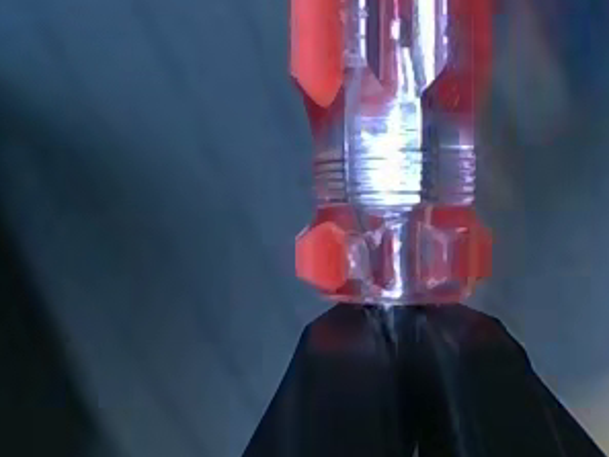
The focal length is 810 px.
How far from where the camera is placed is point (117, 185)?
22.5 centimetres

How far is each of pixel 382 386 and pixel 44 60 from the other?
0.509 ft

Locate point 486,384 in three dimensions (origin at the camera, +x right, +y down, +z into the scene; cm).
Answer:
(1.7, 1.5, 7.6)

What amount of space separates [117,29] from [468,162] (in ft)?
0.442

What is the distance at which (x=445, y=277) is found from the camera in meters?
0.092

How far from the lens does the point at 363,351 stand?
3.33 inches

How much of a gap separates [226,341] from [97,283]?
0.156 ft

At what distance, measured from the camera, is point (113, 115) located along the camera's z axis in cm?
21.4

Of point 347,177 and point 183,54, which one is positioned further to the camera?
point 183,54

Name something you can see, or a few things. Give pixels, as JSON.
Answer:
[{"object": "clear red handle", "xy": [380, 19]}]

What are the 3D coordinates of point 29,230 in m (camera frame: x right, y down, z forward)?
(-0.075, 0.001, 0.223)

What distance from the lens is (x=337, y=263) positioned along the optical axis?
95 mm

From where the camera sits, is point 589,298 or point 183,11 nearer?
point 183,11

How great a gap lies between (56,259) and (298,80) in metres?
0.150

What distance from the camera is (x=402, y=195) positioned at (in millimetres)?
92

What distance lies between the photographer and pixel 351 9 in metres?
0.093

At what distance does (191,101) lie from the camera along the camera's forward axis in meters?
0.219

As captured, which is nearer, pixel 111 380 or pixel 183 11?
pixel 183 11
